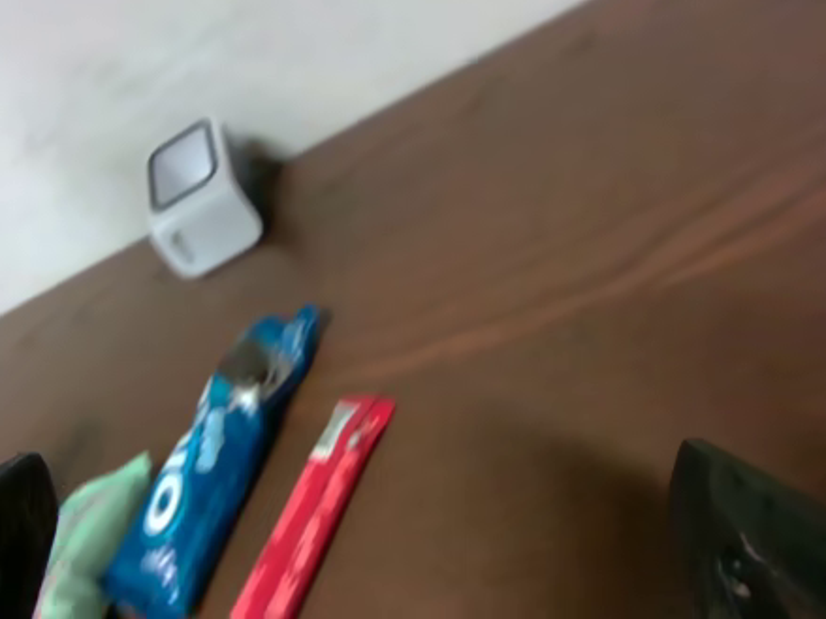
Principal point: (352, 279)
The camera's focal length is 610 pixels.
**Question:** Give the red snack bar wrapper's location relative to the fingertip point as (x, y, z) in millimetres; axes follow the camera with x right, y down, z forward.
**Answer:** (-31, 92, 162)

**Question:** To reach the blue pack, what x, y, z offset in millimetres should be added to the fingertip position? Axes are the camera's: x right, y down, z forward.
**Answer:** (-89, 101, 186)

